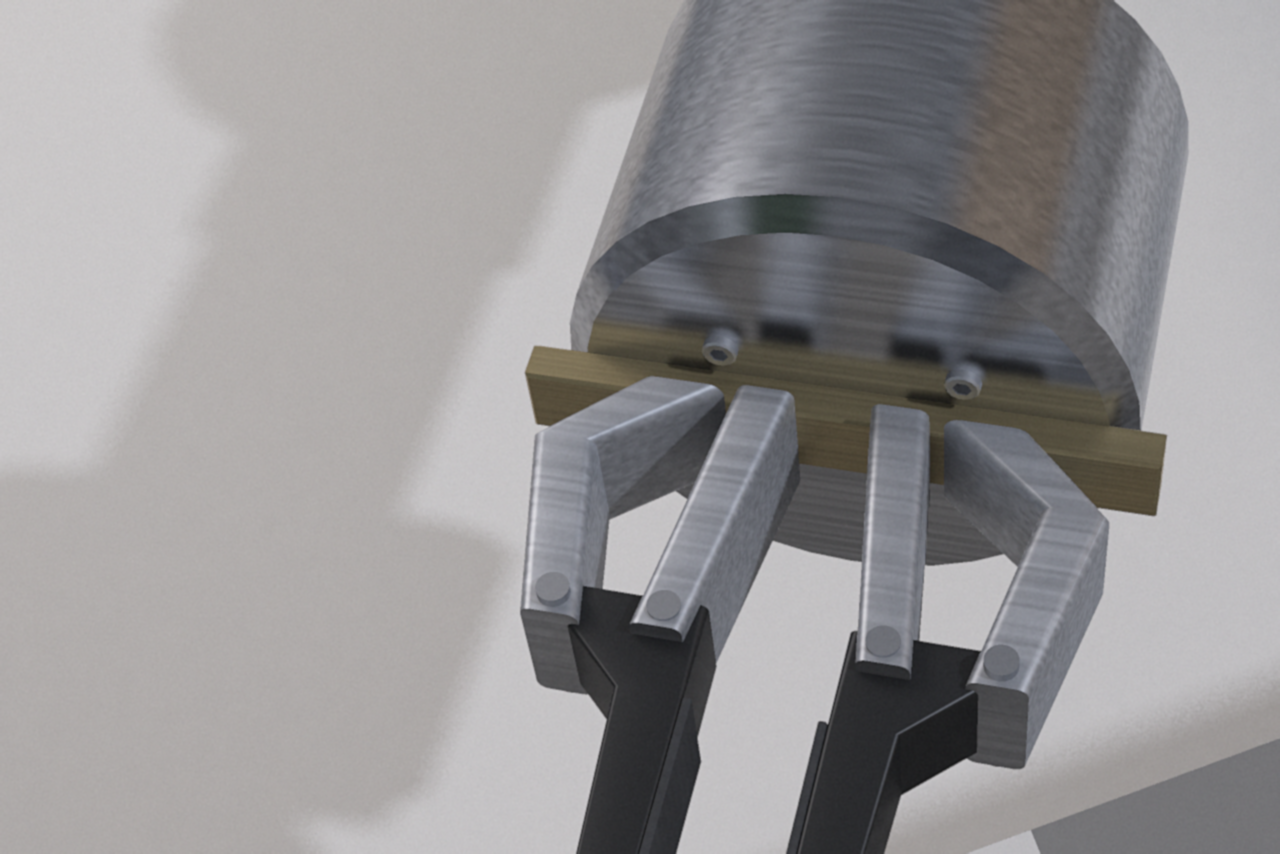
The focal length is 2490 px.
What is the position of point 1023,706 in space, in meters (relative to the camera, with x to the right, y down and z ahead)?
(0.048, 0.035, 0.313)

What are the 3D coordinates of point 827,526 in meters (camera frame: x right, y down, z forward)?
(0.028, 0.015, 0.375)

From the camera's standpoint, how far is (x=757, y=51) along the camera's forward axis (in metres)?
0.344

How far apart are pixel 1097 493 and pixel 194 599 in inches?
11.10

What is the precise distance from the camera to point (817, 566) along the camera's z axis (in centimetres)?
52.8

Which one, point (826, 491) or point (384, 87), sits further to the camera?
point (384, 87)

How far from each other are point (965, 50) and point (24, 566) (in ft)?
1.068

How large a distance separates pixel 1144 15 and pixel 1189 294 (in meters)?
0.087

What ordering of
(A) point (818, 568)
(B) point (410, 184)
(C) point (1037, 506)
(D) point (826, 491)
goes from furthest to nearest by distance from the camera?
1. (B) point (410, 184)
2. (A) point (818, 568)
3. (D) point (826, 491)
4. (C) point (1037, 506)

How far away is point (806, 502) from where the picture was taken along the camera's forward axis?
37.1 centimetres

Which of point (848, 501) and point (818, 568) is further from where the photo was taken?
point (818, 568)

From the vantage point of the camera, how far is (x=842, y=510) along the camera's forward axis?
371mm

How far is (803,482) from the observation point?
367 mm

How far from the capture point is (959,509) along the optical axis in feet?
1.144

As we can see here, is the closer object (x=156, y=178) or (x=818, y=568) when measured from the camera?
(x=818, y=568)

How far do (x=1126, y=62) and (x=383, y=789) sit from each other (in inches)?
9.77

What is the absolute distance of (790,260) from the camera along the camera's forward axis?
0.328 m

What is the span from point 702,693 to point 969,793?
172 millimetres

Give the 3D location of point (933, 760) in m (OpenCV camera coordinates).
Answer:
(0.038, 0.043, 0.320)

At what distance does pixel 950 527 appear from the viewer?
36.7 centimetres

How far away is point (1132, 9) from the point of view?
23.52 inches

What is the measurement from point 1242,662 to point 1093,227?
181 millimetres

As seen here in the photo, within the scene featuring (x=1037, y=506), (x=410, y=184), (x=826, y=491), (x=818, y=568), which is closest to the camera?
(x=1037, y=506)
